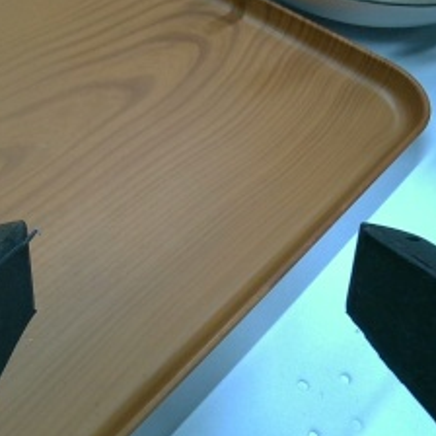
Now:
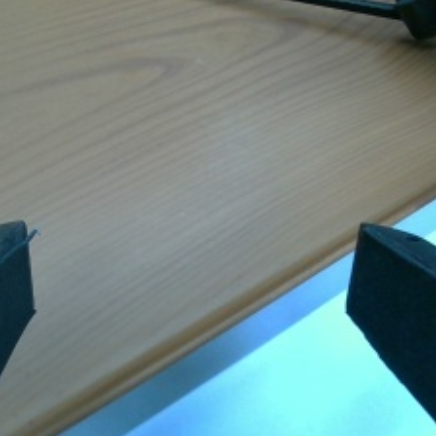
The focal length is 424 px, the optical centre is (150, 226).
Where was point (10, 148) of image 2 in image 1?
out of view
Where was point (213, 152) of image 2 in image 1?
[63, 252]
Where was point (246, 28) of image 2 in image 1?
[92, 96]
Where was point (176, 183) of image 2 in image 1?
hidden
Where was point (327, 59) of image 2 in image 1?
[178, 117]
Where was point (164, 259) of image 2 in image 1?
[15, 398]
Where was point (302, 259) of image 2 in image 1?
[166, 363]
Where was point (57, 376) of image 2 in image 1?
out of view
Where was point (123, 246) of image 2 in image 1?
out of view
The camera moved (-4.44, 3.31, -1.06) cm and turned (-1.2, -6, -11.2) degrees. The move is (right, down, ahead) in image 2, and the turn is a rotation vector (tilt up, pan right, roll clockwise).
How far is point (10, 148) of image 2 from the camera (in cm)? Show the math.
In image 1: out of view, so can't triangulate
Depth ≈ 17.9 cm
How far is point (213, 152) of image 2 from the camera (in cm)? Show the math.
In image 1: (63, 252)
Lens distortion: small
Corrected for the turn = (63, 252) rotated by (1.2, 6, 11.2) degrees = (106, 230)
Disparity in x = 106 − 213 = -107 px
Pixels from centre = 106 − 150 = -44 px
Depth = (focal length × move right − pixels from centre × move ahead) / disparity = (424 × (-4.44) − (-44) × (-1.06)) / (-107) = (-1882.56 − 46.64) / (-107) = -1929.2 / (-107) = 18.0 cm
